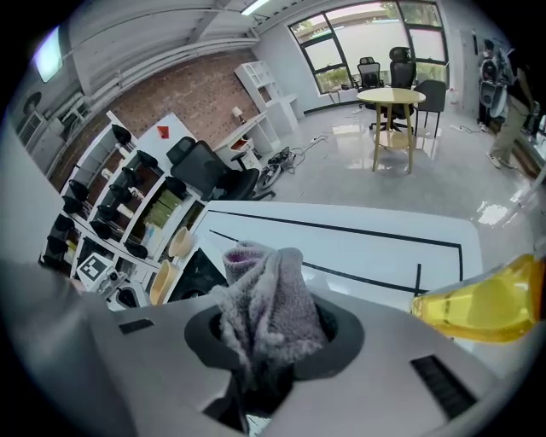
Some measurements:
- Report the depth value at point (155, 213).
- 1.31 m.
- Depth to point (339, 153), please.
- 1.59 m.
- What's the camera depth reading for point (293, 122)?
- 2.77 m.
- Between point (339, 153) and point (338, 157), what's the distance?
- 0.10 m.
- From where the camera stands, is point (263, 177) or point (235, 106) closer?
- Point (263, 177).
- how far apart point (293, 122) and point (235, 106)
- 1.42 m.
